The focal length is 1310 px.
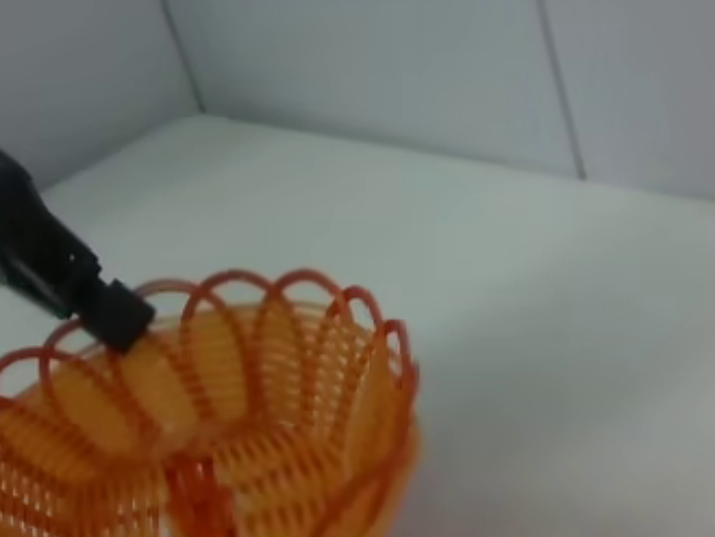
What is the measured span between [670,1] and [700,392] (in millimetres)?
167

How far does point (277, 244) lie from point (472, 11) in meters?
0.151

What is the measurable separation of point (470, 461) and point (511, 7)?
9.60 inches

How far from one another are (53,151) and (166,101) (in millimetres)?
92

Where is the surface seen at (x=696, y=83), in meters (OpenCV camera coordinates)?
(0.135, -0.074, 0.544)

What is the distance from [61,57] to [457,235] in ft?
1.261

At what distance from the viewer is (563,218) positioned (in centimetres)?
59.6

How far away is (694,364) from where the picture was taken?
0.466 meters

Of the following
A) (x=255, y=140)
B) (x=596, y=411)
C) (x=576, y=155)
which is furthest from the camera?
(x=255, y=140)

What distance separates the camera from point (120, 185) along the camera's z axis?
33.11 inches

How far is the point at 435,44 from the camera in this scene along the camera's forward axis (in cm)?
67.3

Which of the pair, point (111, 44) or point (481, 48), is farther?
point (111, 44)

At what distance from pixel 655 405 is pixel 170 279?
0.286m

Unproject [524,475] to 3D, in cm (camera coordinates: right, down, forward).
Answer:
(5.5, 6.8, 44.0)

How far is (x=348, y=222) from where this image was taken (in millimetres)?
670

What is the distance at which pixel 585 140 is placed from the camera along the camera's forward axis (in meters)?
0.616

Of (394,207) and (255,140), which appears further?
(255,140)

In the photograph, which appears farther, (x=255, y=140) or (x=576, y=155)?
(x=255, y=140)

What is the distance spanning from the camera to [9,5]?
852 millimetres

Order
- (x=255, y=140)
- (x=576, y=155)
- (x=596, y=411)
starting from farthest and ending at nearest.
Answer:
(x=255, y=140), (x=576, y=155), (x=596, y=411)

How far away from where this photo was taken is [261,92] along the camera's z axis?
2.802 feet

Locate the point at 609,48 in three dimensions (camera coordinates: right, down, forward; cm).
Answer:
(10.7, -9.4, 57.2)

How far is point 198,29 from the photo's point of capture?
2.896 ft
